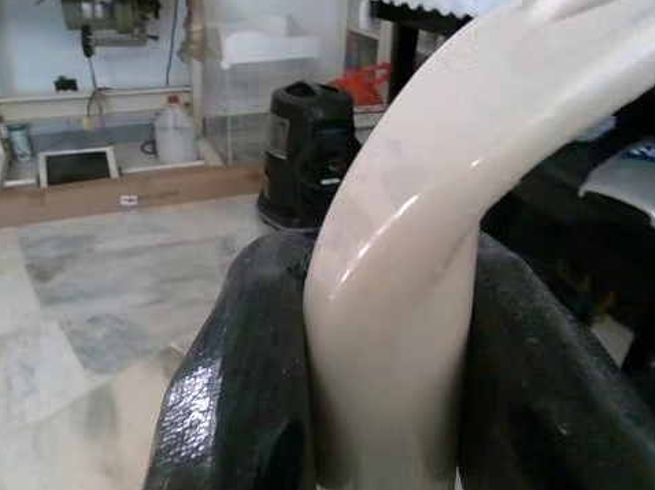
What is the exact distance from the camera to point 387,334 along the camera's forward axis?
0.201ft

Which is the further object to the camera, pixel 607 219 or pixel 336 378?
pixel 607 219

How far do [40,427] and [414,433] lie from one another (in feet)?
3.63

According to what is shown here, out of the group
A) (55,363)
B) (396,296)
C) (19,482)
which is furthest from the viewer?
(55,363)

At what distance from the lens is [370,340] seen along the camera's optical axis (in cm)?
6.2

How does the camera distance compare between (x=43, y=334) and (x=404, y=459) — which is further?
(x=43, y=334)

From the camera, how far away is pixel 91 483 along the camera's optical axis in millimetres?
891

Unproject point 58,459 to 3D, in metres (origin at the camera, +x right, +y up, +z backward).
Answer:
(-0.468, -0.373, -0.927)

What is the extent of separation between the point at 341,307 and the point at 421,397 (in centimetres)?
1.6

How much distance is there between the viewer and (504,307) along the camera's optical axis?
64 millimetres

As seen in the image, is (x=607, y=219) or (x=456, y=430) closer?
(x=456, y=430)

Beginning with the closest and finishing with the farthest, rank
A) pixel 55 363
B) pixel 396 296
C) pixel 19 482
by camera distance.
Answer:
pixel 396 296 < pixel 19 482 < pixel 55 363

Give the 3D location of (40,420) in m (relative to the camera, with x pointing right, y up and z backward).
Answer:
(-0.535, -0.328, -0.996)

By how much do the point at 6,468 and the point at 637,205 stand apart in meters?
1.12

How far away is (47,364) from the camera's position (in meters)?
1.12

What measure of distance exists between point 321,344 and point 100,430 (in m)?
1.06

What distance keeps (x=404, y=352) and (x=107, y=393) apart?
113.1cm

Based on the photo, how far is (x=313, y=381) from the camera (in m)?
0.07

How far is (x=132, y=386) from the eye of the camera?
42.59 inches

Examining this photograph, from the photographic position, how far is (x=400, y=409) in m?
0.07

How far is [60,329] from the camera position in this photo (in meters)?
1.22

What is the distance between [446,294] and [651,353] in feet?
3.65

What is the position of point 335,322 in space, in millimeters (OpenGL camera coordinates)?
(1, -9, -62)
